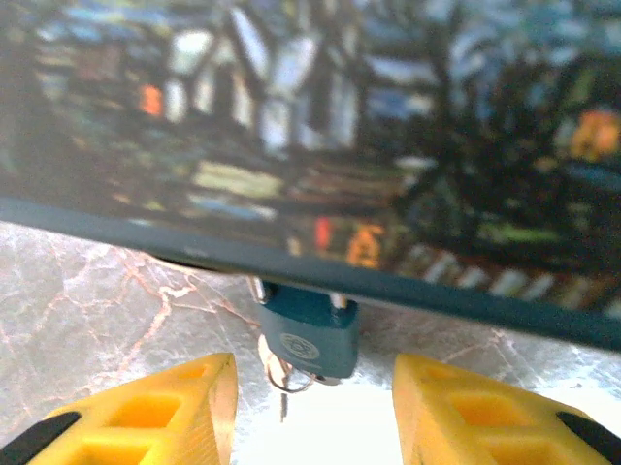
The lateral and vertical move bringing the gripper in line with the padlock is 0.2 centimeters left and 1.5 centimeters up.
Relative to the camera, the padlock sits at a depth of 8.3 centimeters.
